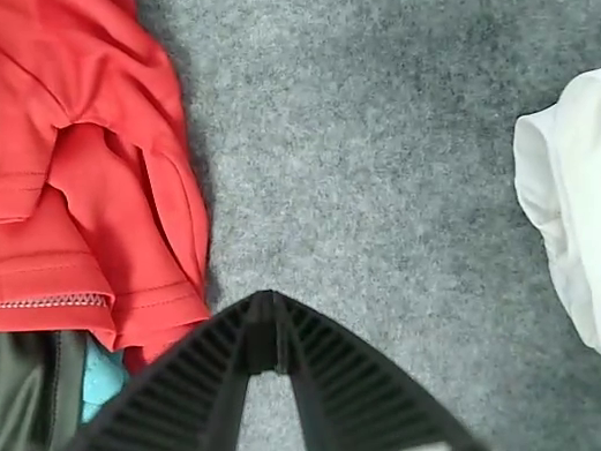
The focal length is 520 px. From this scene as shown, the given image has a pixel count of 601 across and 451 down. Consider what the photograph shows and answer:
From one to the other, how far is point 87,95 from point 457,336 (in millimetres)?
194

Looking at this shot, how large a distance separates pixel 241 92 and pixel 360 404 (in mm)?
172

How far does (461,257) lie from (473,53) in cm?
9.0

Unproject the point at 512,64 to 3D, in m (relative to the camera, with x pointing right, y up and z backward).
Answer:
(0.091, 0.069, -0.221)

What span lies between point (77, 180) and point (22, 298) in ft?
0.17

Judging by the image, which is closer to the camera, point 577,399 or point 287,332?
point 287,332

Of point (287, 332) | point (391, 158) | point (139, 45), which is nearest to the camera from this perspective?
point (287, 332)

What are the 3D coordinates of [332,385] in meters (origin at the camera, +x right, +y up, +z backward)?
(0.006, -0.029, -0.096)

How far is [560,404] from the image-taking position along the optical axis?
0.810ft

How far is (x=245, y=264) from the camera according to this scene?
0.808 ft

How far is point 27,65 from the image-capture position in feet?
0.68

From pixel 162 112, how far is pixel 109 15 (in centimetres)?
4.1

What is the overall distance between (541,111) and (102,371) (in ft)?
0.72

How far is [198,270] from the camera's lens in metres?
0.24

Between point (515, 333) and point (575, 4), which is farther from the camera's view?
point (515, 333)

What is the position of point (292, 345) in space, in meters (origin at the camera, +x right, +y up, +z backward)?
(-0.002, -0.025, -0.111)

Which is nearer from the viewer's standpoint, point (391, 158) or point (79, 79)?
point (79, 79)

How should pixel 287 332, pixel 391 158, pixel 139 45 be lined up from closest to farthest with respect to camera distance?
pixel 287 332 → pixel 139 45 → pixel 391 158

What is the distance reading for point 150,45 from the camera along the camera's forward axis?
0.686ft

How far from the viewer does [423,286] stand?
0.24m

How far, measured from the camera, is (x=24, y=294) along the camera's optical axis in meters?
0.20

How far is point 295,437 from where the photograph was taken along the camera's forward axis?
25.8 centimetres

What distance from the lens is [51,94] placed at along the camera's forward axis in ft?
0.68
